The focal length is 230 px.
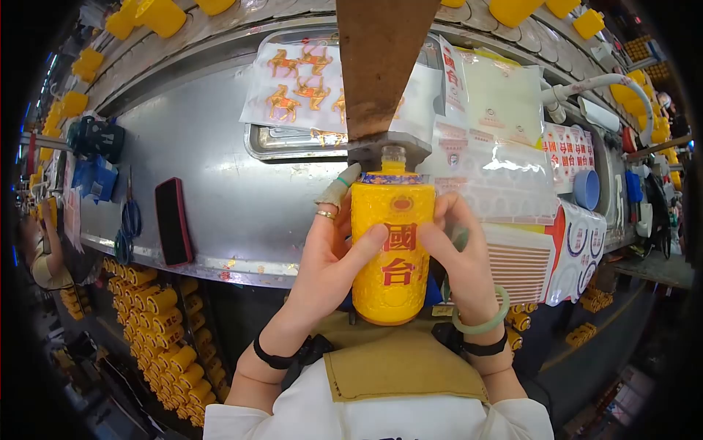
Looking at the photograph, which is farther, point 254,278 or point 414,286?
point 254,278

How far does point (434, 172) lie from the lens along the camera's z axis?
1.067ft

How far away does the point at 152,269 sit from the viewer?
72.1 cm

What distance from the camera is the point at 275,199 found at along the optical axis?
0.34m

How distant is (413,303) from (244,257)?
276mm

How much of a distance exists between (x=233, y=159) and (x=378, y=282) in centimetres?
30.6

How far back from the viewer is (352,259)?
19.4cm

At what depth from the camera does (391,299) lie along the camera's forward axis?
0.21m

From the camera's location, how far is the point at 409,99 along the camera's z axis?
0.33 metres

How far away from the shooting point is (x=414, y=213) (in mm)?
197

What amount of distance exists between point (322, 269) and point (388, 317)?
0.307 ft

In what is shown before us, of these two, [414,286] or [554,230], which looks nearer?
[414,286]

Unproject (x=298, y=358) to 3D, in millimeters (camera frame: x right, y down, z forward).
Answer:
(-81, 195, 250)

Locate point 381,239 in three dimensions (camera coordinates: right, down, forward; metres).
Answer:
(0.019, 0.024, 0.196)

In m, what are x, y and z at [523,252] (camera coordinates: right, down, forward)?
(0.309, 0.074, 0.336)

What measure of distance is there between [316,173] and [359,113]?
18.5 cm

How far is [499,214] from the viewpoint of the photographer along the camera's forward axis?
1.090ft

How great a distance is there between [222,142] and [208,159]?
42 mm

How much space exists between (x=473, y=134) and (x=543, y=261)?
11.73 inches

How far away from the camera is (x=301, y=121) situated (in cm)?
33.1
